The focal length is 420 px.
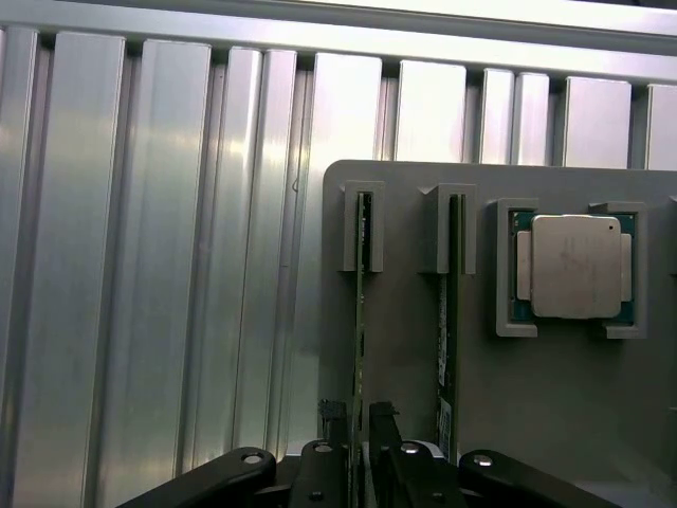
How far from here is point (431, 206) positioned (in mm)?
172

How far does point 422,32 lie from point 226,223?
0.129 meters

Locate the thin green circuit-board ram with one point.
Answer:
(361, 302)

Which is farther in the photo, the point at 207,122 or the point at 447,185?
the point at 207,122

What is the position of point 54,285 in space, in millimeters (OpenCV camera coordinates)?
(-128, 12, 186)

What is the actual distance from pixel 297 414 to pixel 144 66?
0.174 metres

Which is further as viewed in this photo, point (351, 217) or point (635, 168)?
point (635, 168)

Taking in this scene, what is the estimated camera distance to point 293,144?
193 mm

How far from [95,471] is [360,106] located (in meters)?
0.204

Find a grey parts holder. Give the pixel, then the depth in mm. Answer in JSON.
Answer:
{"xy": [407, 318], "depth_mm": 182}

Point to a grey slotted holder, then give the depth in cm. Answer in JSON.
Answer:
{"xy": [407, 372], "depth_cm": 18.1}

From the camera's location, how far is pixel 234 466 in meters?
0.095

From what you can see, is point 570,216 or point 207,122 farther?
point 207,122

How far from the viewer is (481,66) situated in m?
0.195

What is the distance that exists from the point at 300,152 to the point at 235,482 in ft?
0.466

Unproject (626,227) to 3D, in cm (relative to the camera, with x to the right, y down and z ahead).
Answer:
(12.3, -1.4, 17.5)

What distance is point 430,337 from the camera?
0.182 m

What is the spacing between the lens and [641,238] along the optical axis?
0.573 feet

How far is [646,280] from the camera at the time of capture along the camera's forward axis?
175 millimetres

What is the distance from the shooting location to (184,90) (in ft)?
0.626
